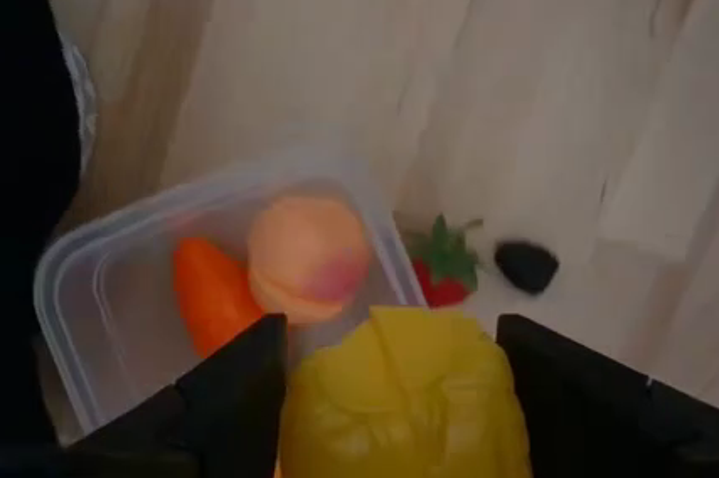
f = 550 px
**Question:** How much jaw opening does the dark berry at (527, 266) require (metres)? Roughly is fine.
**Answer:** Around 0.03 metres

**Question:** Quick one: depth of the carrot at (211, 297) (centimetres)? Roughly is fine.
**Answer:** Around 22 centimetres

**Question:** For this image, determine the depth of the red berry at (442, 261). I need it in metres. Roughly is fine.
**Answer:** Around 0.24 metres

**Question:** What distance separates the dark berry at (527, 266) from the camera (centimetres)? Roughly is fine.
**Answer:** Around 24 centimetres

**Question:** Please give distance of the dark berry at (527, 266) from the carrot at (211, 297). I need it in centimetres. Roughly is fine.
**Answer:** Around 14 centimetres

